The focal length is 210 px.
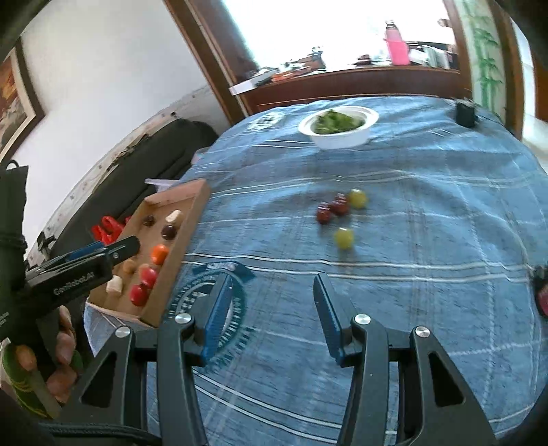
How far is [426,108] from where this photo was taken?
1.161 ft

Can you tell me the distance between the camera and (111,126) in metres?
1.009

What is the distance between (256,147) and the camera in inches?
17.86

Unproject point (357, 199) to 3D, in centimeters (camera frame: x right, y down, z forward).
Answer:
(10.6, -3.3, 24.3)

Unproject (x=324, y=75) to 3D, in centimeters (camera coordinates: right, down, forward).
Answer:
(21.6, -61.6, 68.2)

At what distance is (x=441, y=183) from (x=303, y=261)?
0.219 meters

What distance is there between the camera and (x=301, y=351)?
0.530ft

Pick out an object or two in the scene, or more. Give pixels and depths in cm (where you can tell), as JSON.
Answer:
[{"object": "cardboard tray", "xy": [191, 220], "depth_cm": 34.7}, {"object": "small dark pot", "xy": [465, 113]}, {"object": "green grape", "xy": [343, 237], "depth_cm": 21.3}]

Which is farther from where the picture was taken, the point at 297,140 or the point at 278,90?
the point at 278,90

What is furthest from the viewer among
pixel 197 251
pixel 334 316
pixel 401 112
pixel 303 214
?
pixel 401 112

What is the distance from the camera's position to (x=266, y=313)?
202 millimetres

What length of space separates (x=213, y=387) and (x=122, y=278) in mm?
301

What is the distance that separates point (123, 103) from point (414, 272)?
5.585 feet

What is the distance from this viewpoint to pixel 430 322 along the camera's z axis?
128mm

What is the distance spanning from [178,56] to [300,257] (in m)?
1.817

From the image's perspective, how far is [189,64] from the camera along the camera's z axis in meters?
1.229

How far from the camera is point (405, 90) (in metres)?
0.526

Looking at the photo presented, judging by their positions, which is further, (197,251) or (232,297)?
(197,251)
